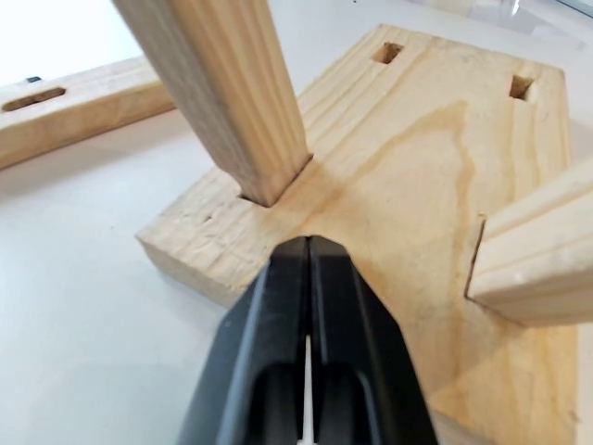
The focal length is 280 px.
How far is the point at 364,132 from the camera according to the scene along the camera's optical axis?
13.7cm

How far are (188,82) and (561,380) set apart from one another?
0.132m

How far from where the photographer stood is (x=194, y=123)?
0.089 meters

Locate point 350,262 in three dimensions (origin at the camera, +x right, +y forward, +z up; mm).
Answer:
(14, 81, -8)

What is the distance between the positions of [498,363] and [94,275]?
138 millimetres

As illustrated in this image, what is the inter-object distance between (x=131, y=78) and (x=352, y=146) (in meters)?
0.130

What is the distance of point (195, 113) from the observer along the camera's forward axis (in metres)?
0.084

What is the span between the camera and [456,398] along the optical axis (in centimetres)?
7.7

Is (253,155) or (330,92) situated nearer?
(253,155)

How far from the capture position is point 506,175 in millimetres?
121

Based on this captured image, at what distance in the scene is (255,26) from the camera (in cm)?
7.5

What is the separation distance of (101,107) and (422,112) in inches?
6.60

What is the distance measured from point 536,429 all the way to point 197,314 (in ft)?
0.349

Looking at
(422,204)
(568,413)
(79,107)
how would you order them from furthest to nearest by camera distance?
(79,107), (422,204), (568,413)

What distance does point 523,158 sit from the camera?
12.7 centimetres

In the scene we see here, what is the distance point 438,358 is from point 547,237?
4.3cm

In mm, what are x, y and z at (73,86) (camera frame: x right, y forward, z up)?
(-121, 148, 79)

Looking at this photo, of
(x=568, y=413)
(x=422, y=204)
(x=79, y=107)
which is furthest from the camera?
(x=79, y=107)

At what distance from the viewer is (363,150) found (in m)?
0.130

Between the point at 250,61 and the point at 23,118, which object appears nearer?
the point at 250,61

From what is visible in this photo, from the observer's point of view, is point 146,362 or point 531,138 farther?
point 531,138

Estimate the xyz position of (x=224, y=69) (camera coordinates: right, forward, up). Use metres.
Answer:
(-0.019, 0.071, 0.042)

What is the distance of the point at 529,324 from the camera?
0.085 meters
